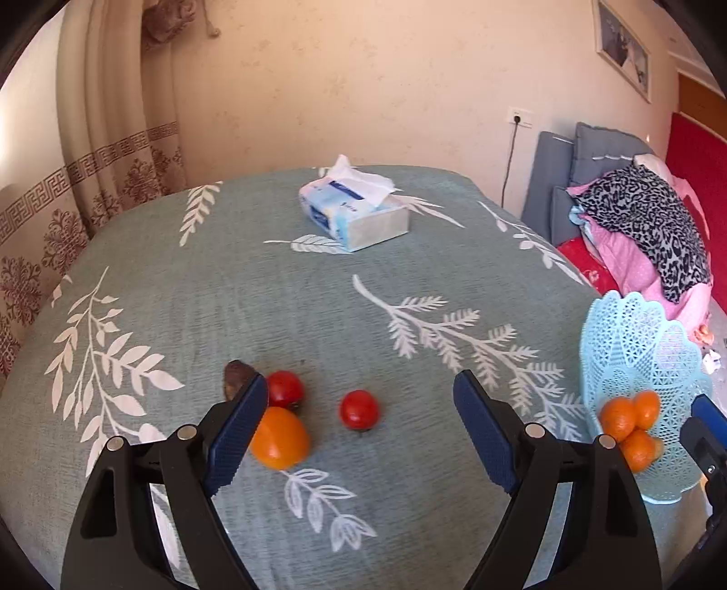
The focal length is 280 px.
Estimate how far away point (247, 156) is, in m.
0.907
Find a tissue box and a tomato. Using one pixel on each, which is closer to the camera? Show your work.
Tissue box: pixel (359, 224), depth ≈ 29.8 cm
Tomato: pixel (359, 406), depth ≈ 16.5 cm
Compare the depths: 16.5 < 29.8
Closer: tomato
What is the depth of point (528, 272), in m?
0.301
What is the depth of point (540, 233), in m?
1.287
